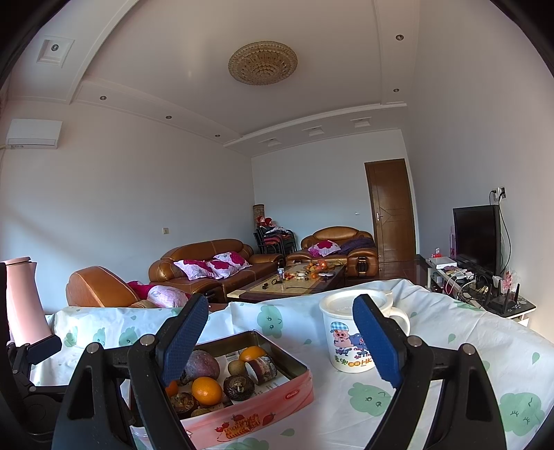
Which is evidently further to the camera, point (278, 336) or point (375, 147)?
point (375, 147)

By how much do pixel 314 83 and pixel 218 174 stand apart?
8.003ft

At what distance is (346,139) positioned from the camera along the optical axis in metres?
4.080

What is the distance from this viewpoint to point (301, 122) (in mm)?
3406

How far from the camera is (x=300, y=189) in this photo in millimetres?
4535

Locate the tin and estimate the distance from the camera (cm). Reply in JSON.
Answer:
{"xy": [256, 415], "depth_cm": 15.1}

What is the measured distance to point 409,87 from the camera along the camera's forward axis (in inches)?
85.54

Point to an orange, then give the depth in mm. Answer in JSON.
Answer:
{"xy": [207, 390], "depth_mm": 187}

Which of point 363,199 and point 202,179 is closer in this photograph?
point 202,179

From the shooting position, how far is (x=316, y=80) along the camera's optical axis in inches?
89.57

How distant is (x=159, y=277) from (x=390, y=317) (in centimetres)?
263.4

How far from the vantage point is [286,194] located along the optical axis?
4665 millimetres

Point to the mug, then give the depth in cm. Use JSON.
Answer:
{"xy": [346, 341], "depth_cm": 22.5}

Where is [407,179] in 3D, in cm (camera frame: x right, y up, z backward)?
(265.0, 122.1, -369.6)

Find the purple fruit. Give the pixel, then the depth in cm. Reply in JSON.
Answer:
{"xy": [203, 365], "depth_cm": 22.1}

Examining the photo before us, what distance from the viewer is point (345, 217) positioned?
4.216 m

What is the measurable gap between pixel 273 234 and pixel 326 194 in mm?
1407

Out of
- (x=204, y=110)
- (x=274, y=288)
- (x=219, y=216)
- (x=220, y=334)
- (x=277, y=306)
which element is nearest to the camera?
(x=220, y=334)

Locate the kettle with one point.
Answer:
[21,301]

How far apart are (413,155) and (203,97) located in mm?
3699

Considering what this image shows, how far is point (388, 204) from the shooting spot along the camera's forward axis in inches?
154.04

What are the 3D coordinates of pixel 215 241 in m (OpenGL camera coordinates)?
(-1.056, -0.041, -3.425)
